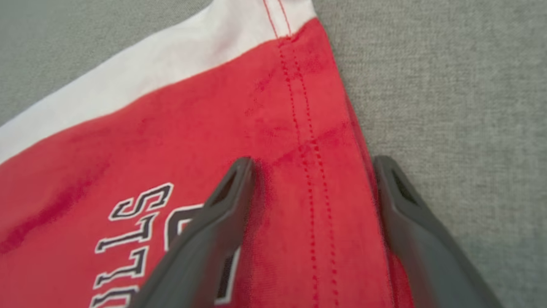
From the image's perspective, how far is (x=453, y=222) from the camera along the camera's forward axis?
79mm

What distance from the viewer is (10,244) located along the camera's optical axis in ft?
0.459

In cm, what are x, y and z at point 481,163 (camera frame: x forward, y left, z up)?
(7.9, -5.8, -0.3)

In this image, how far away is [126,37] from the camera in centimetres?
17.0

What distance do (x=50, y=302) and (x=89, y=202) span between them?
0.037 meters

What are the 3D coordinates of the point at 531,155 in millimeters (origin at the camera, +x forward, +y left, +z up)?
(75, -70, -1)

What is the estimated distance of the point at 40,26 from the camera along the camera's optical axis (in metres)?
0.226

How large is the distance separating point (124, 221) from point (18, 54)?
0.194 meters

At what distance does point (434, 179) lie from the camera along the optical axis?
0.274 feet

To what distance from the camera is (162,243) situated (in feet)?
0.340

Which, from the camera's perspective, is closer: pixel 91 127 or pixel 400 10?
pixel 400 10

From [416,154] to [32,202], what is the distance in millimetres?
158

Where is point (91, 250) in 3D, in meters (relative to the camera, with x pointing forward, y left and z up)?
(0.118, 0.066, -0.035)

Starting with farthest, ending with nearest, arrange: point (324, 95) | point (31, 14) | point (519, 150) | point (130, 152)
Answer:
point (31, 14) → point (130, 152) → point (324, 95) → point (519, 150)

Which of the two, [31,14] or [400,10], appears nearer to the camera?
[400,10]

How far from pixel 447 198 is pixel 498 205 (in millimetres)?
13

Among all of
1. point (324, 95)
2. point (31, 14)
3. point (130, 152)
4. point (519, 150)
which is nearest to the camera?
point (519, 150)

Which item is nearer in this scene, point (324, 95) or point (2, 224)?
point (324, 95)

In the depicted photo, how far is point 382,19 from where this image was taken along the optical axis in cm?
10.6

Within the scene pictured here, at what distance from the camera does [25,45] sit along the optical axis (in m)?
0.225

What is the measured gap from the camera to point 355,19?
0.364 ft

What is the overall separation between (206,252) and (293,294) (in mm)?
28

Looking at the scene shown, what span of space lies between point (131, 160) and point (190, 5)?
0.084 metres
